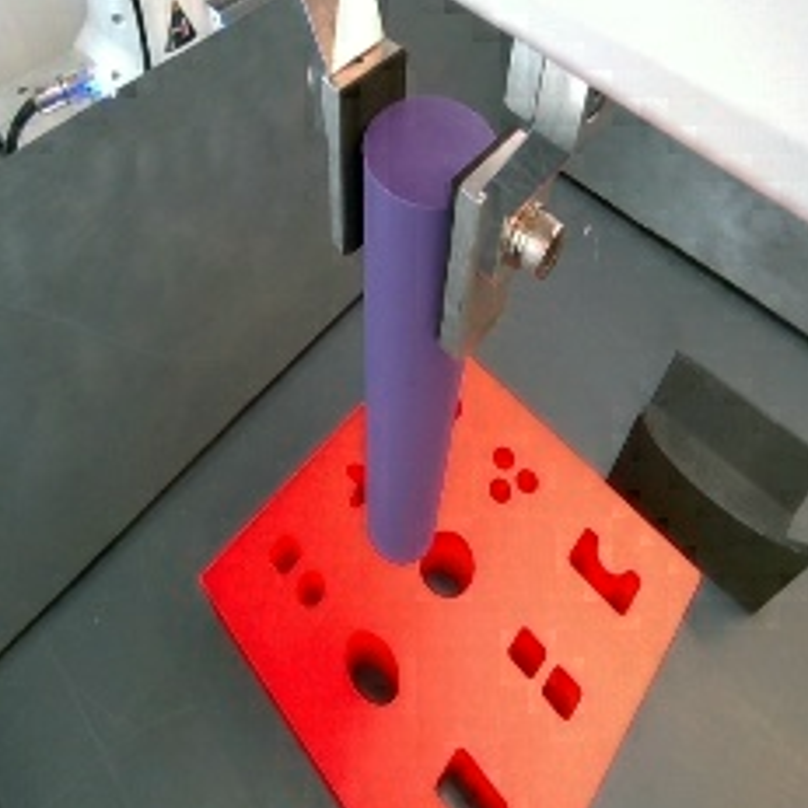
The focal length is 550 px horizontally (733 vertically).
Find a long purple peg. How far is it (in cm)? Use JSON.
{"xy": [407, 351], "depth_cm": 16.1}
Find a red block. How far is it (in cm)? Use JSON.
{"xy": [348, 648], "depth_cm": 33.7}
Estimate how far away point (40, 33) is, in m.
0.655
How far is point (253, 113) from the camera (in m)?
0.467
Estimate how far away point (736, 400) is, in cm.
43.9
